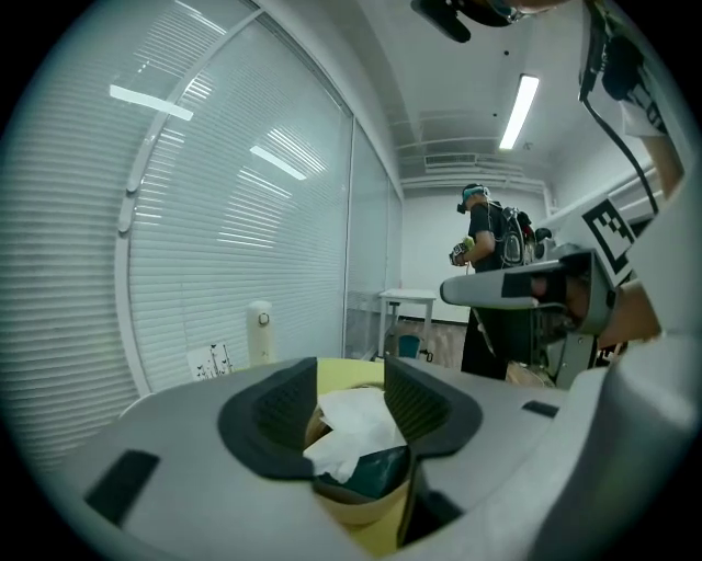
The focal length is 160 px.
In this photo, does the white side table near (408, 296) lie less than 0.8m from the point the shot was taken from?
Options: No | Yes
No
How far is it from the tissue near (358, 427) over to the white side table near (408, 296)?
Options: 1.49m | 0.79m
1.49m
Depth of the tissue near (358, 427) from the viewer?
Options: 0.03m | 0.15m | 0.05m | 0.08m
0.15m
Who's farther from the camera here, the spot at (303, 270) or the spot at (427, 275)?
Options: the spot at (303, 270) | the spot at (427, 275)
the spot at (427, 275)
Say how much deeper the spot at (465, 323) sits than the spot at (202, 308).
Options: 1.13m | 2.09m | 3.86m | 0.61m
2.09m
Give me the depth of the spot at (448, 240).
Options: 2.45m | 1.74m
2.45m
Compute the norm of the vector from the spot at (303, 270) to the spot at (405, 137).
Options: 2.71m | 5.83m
2.71m
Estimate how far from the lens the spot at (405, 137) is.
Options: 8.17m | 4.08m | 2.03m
2.03m
